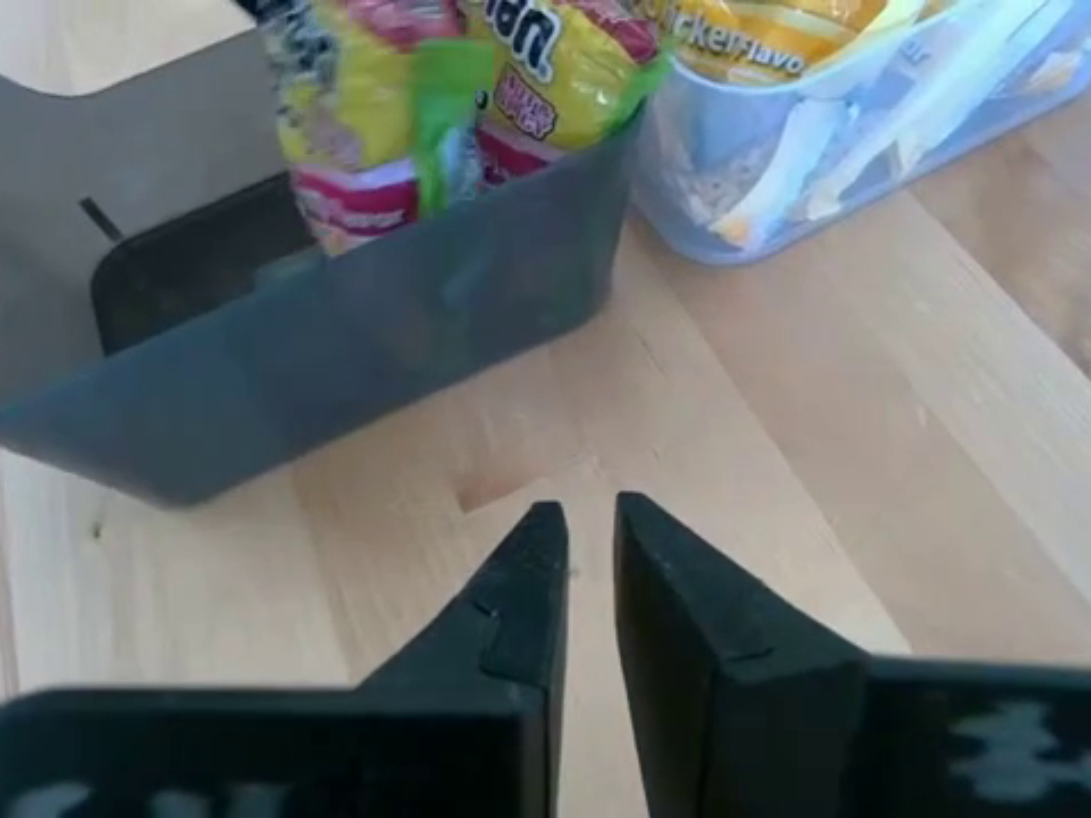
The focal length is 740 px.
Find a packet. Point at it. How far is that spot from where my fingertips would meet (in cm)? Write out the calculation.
Where the fingertips would meet: pixel (584, 539), depth ~ 10.9 cm
Packet: pixel (580, 57), depth ~ 15.6 cm
Ahead = object depth - fingertip depth = 15.6 - 10.9 = 4.7 cm
Right of the fingertips ~ 0.4 cm
Down from the fingertips ~ -9.4 cm
Straight-line distance = sqrt(ahead**2 + right**2 + down**2) = sqrt(4.7**2 + 0.4**2 + (-9.4)**2) = 10.5 cm
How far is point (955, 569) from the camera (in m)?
0.20
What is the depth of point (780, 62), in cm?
19.5
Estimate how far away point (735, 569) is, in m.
0.08
